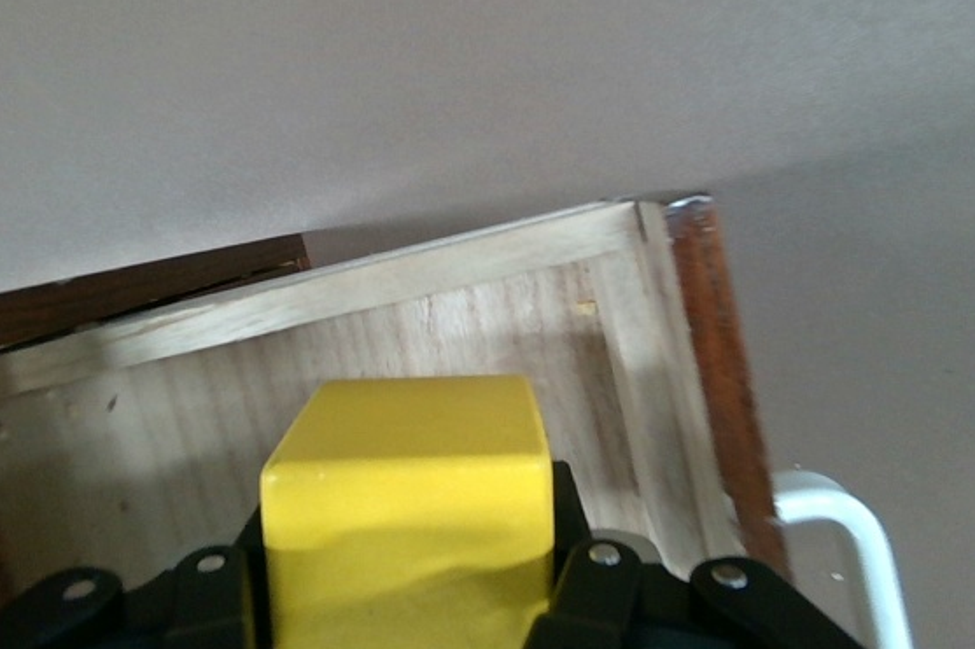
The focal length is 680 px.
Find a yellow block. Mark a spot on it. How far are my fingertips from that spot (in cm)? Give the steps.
Where the fingertips would meet: pixel (425, 494), depth ~ 16.4 cm
Yellow block: pixel (405, 497), depth ~ 11.6 cm
Forward = object depth - fingertip depth = 11.6 - 16.4 = -4.8 cm
Right of the fingertips ~ 0.0 cm
Down from the fingertips ~ -1.7 cm
Straight-line distance = sqrt(forward**2 + right**2 + down**2) = sqrt((-4.8)**2 + 0.0**2 + (-1.7)**2) = 5.1 cm
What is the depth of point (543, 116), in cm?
29.8
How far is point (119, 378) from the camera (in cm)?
19.3
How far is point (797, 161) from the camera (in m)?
0.286
